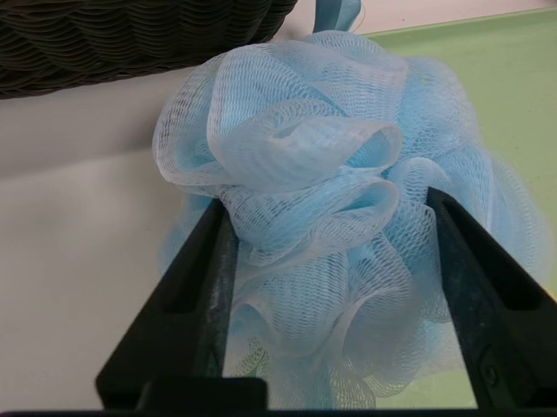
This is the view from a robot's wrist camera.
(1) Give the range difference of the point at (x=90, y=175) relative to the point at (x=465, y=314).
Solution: 115 millimetres
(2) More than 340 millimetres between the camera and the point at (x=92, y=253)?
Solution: no
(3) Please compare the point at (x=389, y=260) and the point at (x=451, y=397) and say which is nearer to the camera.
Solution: the point at (x=389, y=260)
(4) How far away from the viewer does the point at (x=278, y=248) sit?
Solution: 110 millimetres
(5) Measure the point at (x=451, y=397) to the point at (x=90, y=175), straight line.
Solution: 221 millimetres
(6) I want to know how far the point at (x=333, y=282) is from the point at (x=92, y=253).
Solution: 140 millimetres
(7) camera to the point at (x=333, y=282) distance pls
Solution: 108 millimetres
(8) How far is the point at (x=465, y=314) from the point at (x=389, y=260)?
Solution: 25 millimetres
